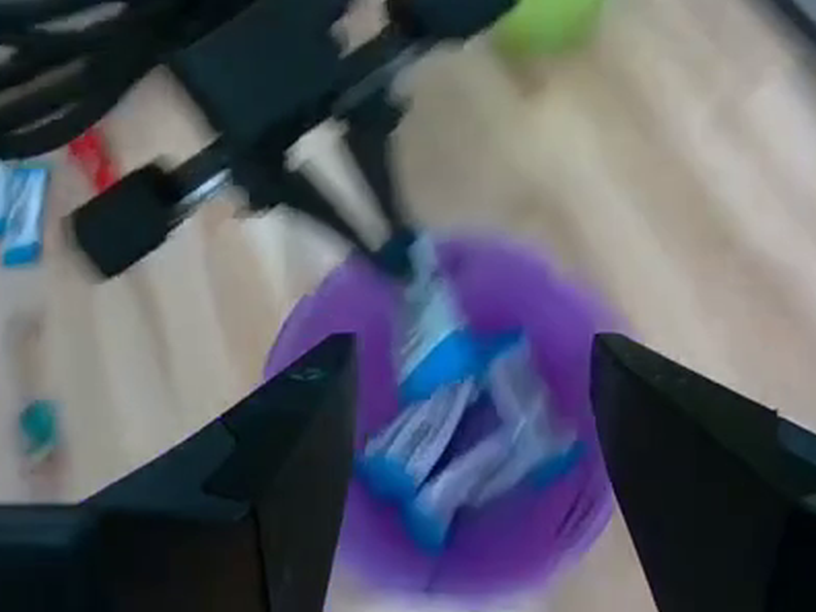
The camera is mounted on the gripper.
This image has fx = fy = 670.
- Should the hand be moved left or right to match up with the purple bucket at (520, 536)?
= right
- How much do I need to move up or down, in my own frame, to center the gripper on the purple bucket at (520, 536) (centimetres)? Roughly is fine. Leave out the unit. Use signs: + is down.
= 23
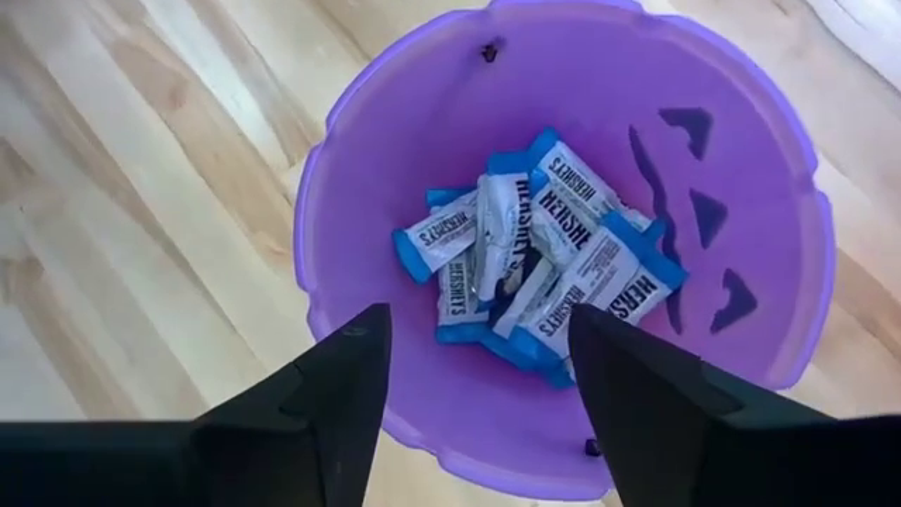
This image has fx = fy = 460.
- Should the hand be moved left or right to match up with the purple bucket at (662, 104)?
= right
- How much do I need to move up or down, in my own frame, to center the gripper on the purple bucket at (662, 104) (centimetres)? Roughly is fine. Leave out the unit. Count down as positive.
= -5
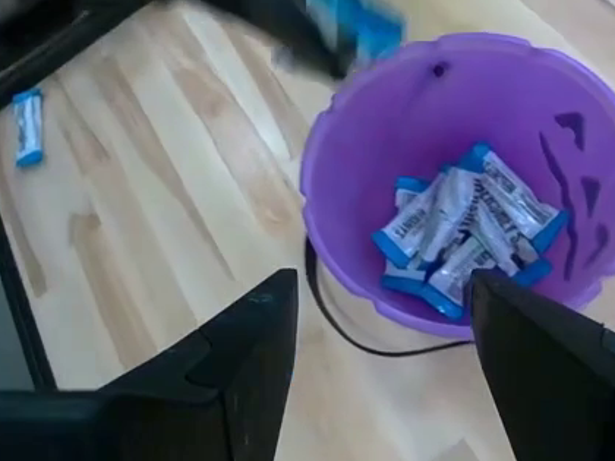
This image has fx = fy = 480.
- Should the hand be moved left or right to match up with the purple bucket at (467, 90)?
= right
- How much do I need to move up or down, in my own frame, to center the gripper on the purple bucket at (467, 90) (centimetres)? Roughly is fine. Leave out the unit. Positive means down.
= -2
